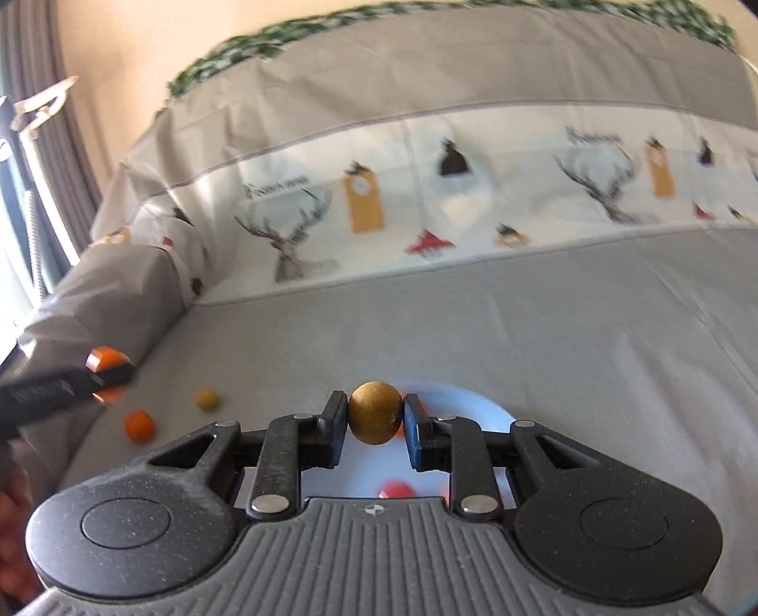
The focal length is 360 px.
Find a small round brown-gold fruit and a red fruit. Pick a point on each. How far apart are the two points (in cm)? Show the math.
Small round brown-gold fruit: at (374, 412), depth ≈ 12.8 cm
Red fruit: at (394, 489), depth ≈ 22.6 cm
Difference across the image ≈ 8.5 cm
Depth difference = 22.6 - 12.8 = 9.8 cm
Total distance = √(difference across the image² + depth difference²) = √(8.5² + 9.8²) = 13.0 cm
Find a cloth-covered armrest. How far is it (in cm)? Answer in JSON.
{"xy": [118, 294], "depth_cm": 41.8}
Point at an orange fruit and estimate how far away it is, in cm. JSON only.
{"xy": [140, 425], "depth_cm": 33.6}
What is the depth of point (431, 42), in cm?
49.8
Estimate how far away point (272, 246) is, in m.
0.66
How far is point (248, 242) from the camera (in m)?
0.66
